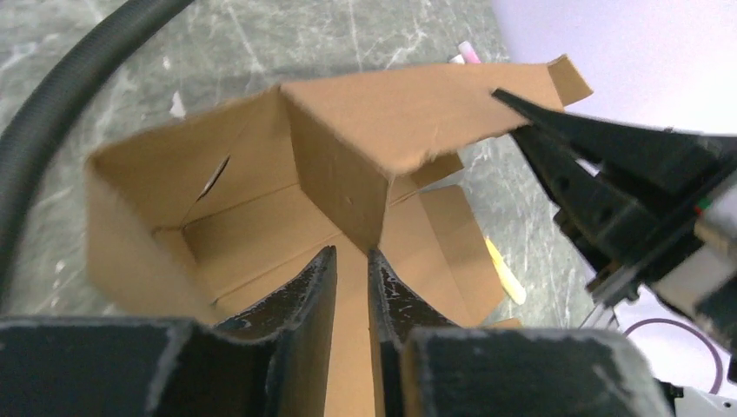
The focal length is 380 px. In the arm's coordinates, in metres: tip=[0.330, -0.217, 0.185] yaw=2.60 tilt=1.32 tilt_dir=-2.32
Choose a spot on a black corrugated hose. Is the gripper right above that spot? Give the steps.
Black corrugated hose: pixel (31, 139)
Going straight down, the gripper lands at: (215, 297)
Gap right in the picture: about -0.123 m
Gap up in the picture: about 0.076 m
Picture right, in the arm's axes = (cos(yaw), sin(yaw)) = (cos(2.60), sin(2.60)) = (-0.857, 0.516)
Picture up, in the arm's axes = (-sin(yaw), cos(yaw)) = (-0.516, -0.857)
Move = gap right * picture right + gap up * picture up = -0.123 * (-0.857, 0.516) + 0.076 * (-0.516, -0.857) = (0.066, -0.129) m
Goal = tip + move = (0.330, -0.217) + (0.066, -0.129) = (0.396, -0.346) m
Length of the move = sqrt(0.066^2 + (-0.129)^2) = 0.145 m
Lined up (within 0.02 m)? 0.145 >= 0.02, so no
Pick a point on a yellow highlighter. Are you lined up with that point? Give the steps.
Yellow highlighter: pixel (513, 287)
Going straight down, the gripper lands at: (215, 297)
Gap right in the picture: about 0.381 m
Gap up in the picture: about 0.045 m
Picture right, in the arm's axes = (cos(yaw), sin(yaw)) = (cos(2.60), sin(2.60)) = (-0.857, 0.516)
Picture up, in the arm's axes = (-sin(yaw), cos(yaw)) = (-0.516, -0.857)
Move = gap right * picture right + gap up * picture up = 0.381 * (-0.857, 0.516) + 0.045 * (-0.516, -0.857) = (-0.350, 0.158) m
Goal = tip + move = (0.330, -0.217) + (-0.350, 0.158) = (-0.020, -0.059) m
Length of the move = sqrt((-0.350)^2 + 0.158^2) = 0.384 m
Lined up (within 0.02 m)? 0.384 >= 0.02, so no
